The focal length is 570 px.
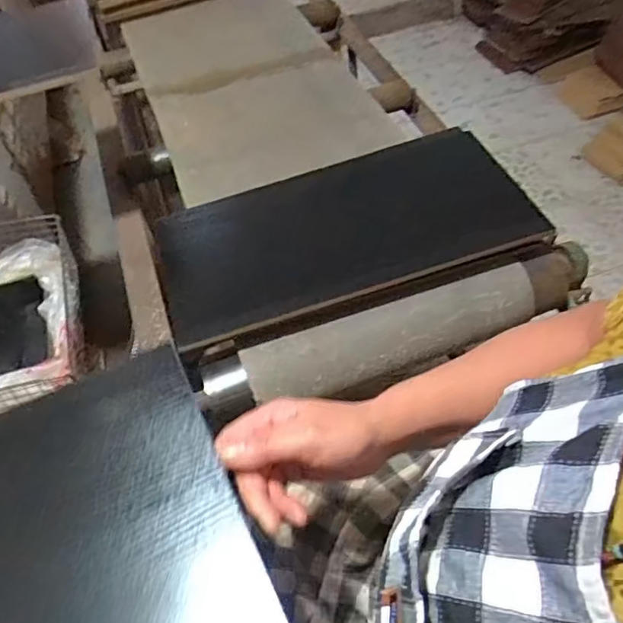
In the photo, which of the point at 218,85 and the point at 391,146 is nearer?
the point at 391,146

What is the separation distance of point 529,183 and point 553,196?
10.5cm

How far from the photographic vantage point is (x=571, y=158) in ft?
7.38

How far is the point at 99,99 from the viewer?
1394 mm

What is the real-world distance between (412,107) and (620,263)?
43.54 inches

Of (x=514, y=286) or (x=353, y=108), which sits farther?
(x=353, y=108)

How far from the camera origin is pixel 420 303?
769mm

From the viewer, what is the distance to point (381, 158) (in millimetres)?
915

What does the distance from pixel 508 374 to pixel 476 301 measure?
343 millimetres

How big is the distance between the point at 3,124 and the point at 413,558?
177.9 cm

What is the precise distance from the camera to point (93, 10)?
1448 millimetres

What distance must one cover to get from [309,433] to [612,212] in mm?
2022

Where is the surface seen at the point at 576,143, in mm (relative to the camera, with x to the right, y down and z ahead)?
(1073, -679, 2290)

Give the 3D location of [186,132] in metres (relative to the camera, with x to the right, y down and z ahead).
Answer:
(-0.226, -0.325, 1.029)

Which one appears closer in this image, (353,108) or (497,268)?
(497,268)

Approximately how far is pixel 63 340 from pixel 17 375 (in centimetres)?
5.9

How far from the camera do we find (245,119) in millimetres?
1045

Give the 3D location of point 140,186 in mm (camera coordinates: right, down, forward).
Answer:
(-332, -244, 1101)

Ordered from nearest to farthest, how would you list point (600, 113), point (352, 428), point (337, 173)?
point (352, 428)
point (337, 173)
point (600, 113)

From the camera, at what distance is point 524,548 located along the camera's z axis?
0.27m

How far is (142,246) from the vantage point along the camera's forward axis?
90.8 centimetres

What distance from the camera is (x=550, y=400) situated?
31.9 centimetres

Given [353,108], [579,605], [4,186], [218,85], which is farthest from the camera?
[4,186]
